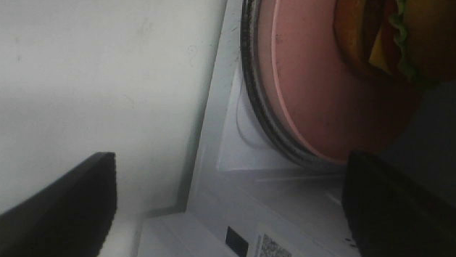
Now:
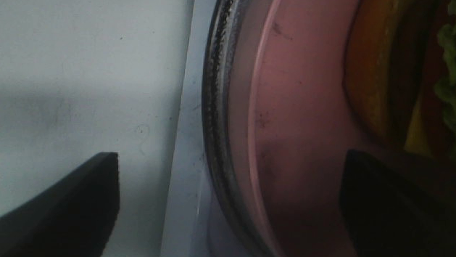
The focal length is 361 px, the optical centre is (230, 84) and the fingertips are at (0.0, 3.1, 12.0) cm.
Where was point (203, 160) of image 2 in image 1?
[237, 61]
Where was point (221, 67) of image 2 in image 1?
out of view
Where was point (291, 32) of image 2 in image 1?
out of view
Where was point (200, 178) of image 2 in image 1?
[234, 72]
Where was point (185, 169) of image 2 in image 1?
[223, 70]
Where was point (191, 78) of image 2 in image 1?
[230, 12]
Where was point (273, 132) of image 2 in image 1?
[285, 48]
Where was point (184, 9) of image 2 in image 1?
out of view
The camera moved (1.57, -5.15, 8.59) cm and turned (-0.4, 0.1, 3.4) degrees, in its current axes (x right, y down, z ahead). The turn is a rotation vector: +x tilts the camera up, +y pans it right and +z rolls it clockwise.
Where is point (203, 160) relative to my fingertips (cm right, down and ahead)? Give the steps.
Same point in image 1: (237, 61)
Lens distortion: small
Corrected for the turn = (237, 61) rotated by (0.4, -0.1, -3.4) degrees = (235, 58)
Shift in y = 58 - 160 = -102 px
Pixels from centre = 58 - 84 = -26 px
Depth = (focal length · move down - pixels from centre · move ahead) / shift = (361 · (-5.15) - (-26) · 8.59) / (-102) = (-1859.15 - (-223.34)) / (-102) = -1635.81 / (-102) = 16.0 cm
Right of the camera = (x - centre x) · depth / focal length = (203 - 230) · 16.0 / 361 = -1.2 cm
Down from the camera = (y - centre y) · depth / focal length = (160 - 84) · 16.0 / 361 = 3.4 cm
Offset = (right, down, depth) - fingertips = (-1.2, 3.4, 16.0) - (0.0, 3.1, 12.0) = (-1.2, 0.3, 4.0) cm
Between the fingers? no
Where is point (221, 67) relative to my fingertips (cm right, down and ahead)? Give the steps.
Same point in image 1: out of view, so can't triangulate
Estimated depth ≈ 15.8 cm
Right of the camera = (x - centre x) · depth / focal length = (221 - 230) · 15.8 / 361 = -0.4 cm
Down from the camera = (y - centre y) · depth / focal length = (67 - 84) · 15.8 / 361 = -0.7 cm
Offset = (right, down, depth) - fingertips = (-0.4, -0.7, 15.8) - (0.0, 3.1, 12.0) = (-0.4, -3.8, 3.8) cm
Between the fingers? no
